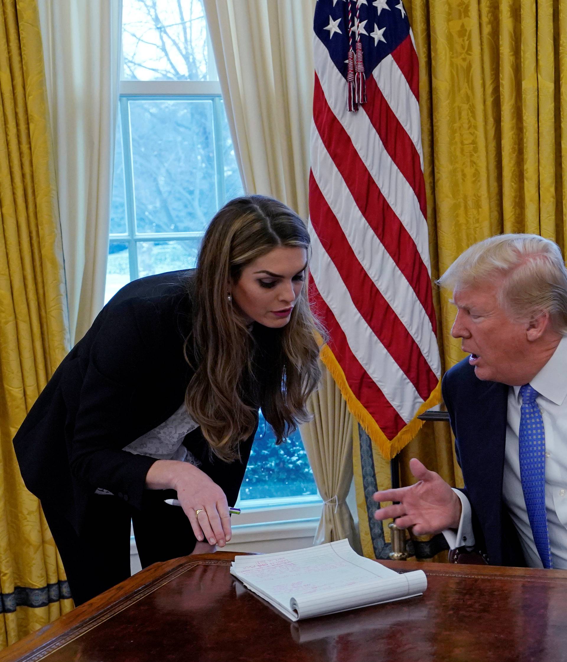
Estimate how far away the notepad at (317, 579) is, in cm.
134.0
